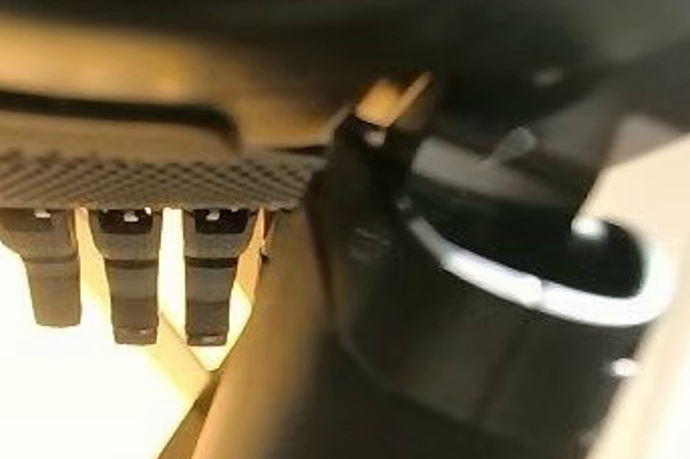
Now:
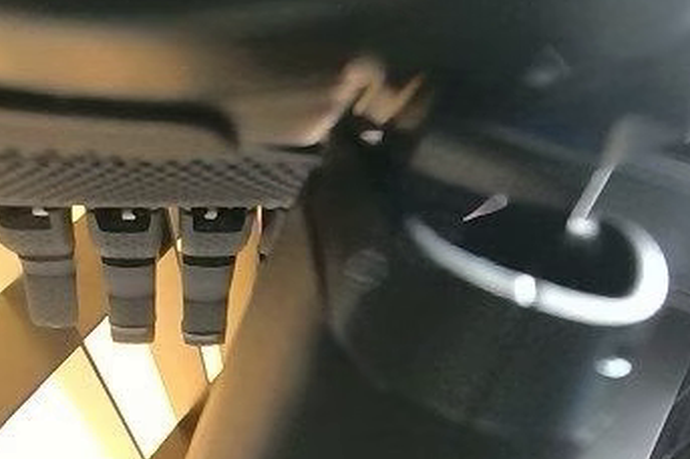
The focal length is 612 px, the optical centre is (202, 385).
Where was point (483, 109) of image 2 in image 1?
on the gripper
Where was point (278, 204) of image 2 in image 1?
on the gripper
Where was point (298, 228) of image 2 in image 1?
on the gripper
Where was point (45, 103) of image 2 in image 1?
on the gripper
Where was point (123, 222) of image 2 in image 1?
on the gripper
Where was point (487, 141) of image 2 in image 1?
on the gripper
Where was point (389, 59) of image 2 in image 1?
on the gripper
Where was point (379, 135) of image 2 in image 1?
on the gripper
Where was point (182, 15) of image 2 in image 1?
on the gripper
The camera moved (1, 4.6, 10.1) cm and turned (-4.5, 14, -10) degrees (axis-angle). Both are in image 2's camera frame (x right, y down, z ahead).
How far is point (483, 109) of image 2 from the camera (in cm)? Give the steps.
Same point in image 1: it moves with the camera, so can't triangulate
Estimated depth ≈ 5.1 cm
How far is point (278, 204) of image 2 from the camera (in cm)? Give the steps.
Same point in image 1: it moves with the camera, so can't triangulate
Estimated depth ≈ 7.9 cm
